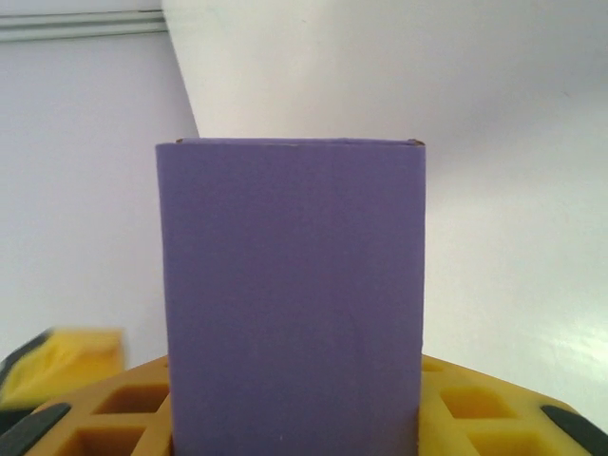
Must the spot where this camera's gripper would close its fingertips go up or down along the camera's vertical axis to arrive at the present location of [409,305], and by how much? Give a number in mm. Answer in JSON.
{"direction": "up", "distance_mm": 23}

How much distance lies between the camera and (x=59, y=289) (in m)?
0.60

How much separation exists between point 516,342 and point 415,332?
6.61 inches

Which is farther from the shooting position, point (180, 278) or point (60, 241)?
point (60, 241)

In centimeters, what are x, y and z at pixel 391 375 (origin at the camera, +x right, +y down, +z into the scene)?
(1.4, 2.5, 6.2)

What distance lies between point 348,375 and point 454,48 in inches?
6.70

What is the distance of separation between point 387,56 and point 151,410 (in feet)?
0.69

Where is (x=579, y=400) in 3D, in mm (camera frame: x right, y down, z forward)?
(128, 81, 173)

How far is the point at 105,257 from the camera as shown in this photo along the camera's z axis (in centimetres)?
63.3

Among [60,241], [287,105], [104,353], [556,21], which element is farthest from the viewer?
[60,241]

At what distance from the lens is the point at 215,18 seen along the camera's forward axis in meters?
0.43

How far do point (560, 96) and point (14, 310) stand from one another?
0.72 meters

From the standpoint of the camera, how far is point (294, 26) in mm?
292

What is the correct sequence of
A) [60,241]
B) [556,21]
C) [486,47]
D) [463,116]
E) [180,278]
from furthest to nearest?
[60,241] → [463,116] → [486,47] → [556,21] → [180,278]

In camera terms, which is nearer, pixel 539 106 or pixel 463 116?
pixel 539 106

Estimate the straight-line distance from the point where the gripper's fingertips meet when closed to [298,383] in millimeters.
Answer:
35

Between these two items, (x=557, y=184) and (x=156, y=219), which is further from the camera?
(x=156, y=219)

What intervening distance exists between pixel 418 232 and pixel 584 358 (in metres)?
0.16

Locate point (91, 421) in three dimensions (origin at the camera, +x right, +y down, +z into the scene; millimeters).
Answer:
(-35, 32, 60)

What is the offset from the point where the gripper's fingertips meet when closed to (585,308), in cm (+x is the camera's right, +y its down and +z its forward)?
(11.9, -0.1, 6.3)

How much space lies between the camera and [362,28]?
0.738 feet

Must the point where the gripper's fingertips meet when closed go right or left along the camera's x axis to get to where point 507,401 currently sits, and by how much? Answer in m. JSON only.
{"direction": "right", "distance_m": 0.035}

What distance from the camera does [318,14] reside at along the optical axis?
0.848 feet

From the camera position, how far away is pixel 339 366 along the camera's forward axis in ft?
0.20

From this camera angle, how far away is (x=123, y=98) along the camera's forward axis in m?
0.64

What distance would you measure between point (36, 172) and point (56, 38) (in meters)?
0.22

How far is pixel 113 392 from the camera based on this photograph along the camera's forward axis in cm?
6.8
